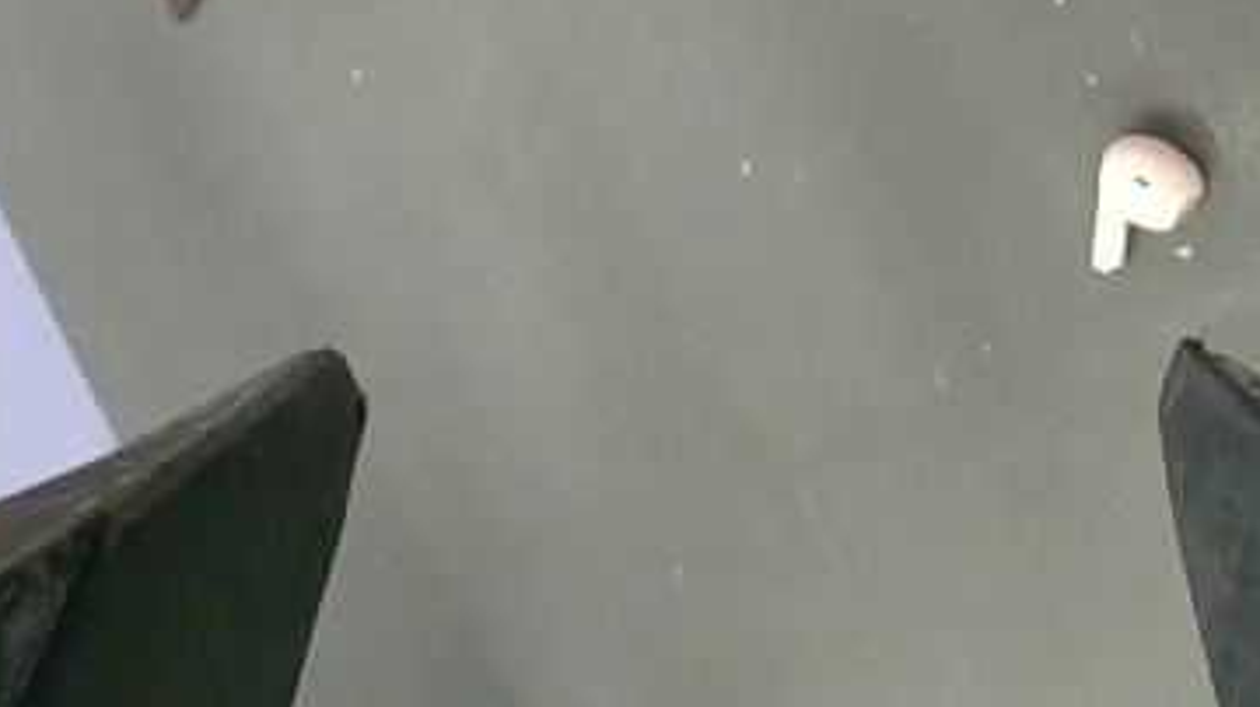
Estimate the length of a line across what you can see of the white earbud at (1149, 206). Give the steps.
True size ≈ 1.6 cm
Opposite edges: (1097, 201), (1187, 210)
Size in pixels = √((1187 - 1097)² + (210 - 201)²) = 90 px
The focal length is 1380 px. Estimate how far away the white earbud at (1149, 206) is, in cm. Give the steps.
Depth = focal length × true size / size in pixels = 1380 × 1.6 / 90 = 24.5 cm
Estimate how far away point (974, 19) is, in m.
0.27
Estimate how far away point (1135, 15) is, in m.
0.24
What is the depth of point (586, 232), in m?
0.38
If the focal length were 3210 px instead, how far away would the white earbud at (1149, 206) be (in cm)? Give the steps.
Depth = focal length × true size / size in pixels = 3210 × 1.6 / 90 = 57.1 cm
